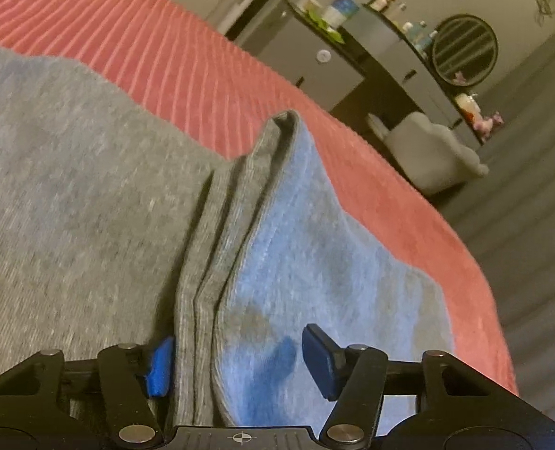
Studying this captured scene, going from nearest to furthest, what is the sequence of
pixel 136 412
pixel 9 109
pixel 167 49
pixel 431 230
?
pixel 136 412, pixel 9 109, pixel 167 49, pixel 431 230

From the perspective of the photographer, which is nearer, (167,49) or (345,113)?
(167,49)

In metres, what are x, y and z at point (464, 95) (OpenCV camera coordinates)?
(1.087, -0.754, 1.732)

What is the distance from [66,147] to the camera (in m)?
0.15

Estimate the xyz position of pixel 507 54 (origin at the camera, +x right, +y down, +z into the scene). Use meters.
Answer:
(1.380, -1.024, 1.574)

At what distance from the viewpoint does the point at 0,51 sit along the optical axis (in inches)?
5.79

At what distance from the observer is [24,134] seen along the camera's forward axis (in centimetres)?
13.9

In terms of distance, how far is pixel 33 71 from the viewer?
16.0 centimetres

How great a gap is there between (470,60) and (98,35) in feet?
6.53

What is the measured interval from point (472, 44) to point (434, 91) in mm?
547

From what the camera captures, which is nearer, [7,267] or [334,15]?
[7,267]

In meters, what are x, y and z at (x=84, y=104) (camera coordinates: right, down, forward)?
(-0.110, -0.073, 0.175)

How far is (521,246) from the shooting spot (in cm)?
130.5

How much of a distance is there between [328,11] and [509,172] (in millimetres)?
1158

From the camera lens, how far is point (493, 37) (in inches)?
59.18

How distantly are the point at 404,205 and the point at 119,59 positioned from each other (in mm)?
529

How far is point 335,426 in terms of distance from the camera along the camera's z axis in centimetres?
6.3

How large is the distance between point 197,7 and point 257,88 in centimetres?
141.9

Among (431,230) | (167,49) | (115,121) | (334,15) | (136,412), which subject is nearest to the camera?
(136,412)

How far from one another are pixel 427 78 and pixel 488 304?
1104 millimetres

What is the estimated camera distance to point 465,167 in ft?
4.51

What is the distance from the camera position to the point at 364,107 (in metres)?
1.54

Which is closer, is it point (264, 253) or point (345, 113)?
point (264, 253)
